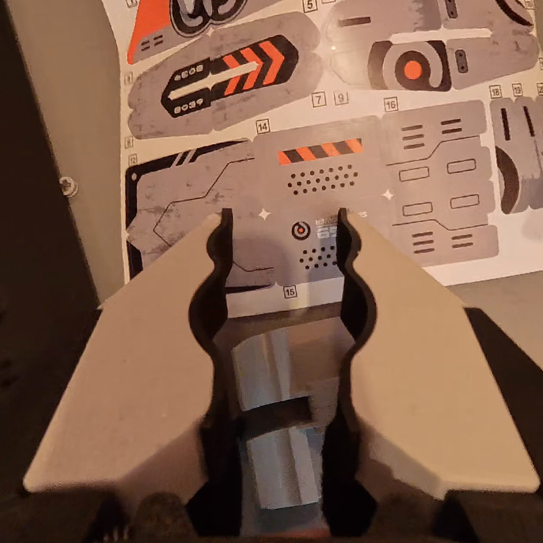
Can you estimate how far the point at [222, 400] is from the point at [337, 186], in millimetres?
Straight line: 93 millimetres.
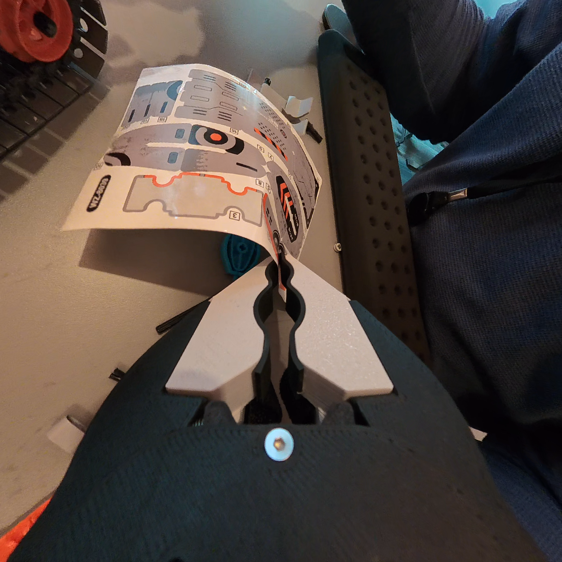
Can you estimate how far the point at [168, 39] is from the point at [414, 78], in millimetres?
Straight line: 261 millimetres.
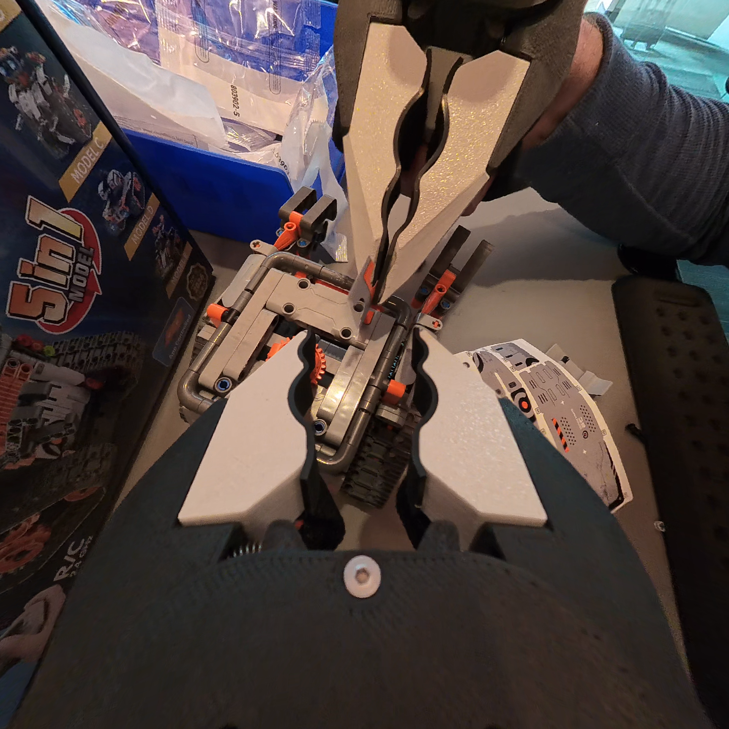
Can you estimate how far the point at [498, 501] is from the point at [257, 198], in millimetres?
Straight line: 257 millimetres.
